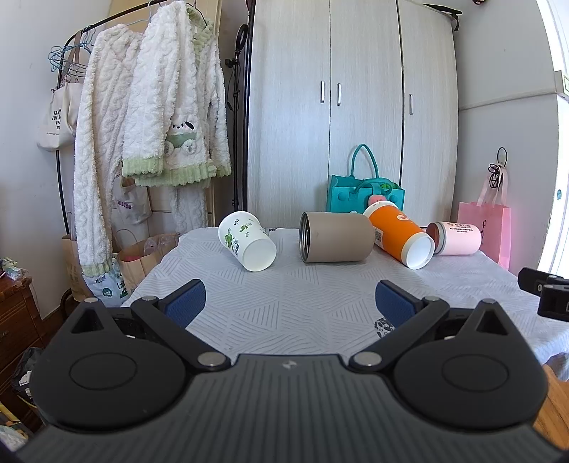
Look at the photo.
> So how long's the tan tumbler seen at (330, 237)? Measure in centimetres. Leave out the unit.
11.6
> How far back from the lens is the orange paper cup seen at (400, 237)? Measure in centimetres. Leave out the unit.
39.0
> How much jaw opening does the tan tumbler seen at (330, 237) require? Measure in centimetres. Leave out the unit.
7.2
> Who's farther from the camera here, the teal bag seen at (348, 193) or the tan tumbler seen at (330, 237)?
teal bag
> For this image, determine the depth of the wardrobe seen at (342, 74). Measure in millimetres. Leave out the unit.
1007
